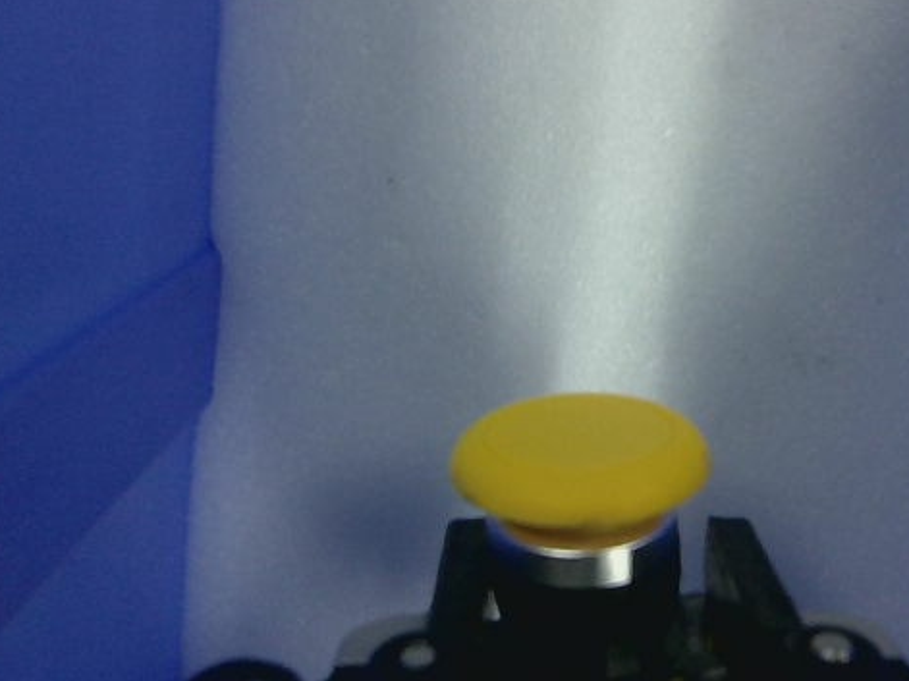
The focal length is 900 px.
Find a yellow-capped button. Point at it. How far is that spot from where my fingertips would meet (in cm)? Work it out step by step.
Where the fingertips would meet: pixel (598, 573), depth ≈ 16.0 cm
Yellow-capped button: pixel (578, 467), depth ≈ 13.9 cm
Ahead = object depth - fingertip depth = 13.9 - 16.0 = -2.1 cm
Right of the fingertips ≈ -0.5 cm
Down from the fingertips ≈ -2.4 cm
Total distance = √(ahead² + right² + down²) = √((-2.1)² + (-0.5)² + (-2.4)²) = 3.2 cm
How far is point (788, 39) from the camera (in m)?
0.175
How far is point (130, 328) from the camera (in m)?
0.141
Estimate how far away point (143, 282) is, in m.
0.148
